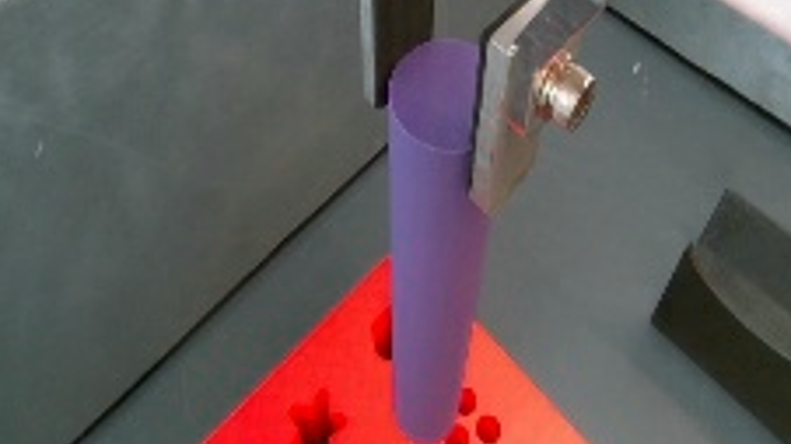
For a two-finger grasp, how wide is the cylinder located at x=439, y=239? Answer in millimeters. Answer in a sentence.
Measured across, the cylinder located at x=439, y=239 comes to 29 millimetres.

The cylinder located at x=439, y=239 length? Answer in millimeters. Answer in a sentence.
At full length, the cylinder located at x=439, y=239 measures close to 155 millimetres.

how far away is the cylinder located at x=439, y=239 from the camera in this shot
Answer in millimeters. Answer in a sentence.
The depth of the cylinder located at x=439, y=239 is 168 millimetres.

